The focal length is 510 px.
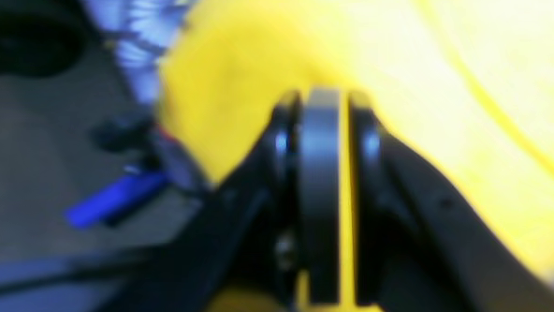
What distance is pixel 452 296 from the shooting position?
0.213 ft

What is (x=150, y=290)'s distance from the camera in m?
0.068

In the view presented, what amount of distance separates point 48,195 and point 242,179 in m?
1.055

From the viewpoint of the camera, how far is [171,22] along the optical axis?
0.227 metres

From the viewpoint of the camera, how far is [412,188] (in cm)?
8.4

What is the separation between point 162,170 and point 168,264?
0.564 ft

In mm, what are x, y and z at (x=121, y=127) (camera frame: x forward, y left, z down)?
(209, 60, -11)

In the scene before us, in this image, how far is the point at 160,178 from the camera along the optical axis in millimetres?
246

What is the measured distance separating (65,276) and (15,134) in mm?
885

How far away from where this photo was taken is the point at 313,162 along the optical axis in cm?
9.5

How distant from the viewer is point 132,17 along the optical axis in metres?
0.232

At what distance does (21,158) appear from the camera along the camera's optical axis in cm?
107.2

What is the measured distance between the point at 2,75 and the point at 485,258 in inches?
46.54

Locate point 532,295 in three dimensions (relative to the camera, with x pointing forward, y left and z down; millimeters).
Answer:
(61, -32, 18)

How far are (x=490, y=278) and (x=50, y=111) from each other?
1.108 metres

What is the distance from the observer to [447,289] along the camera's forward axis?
0.066 meters

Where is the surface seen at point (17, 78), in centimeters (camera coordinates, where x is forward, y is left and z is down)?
(108.5, 50.7, -15.3)
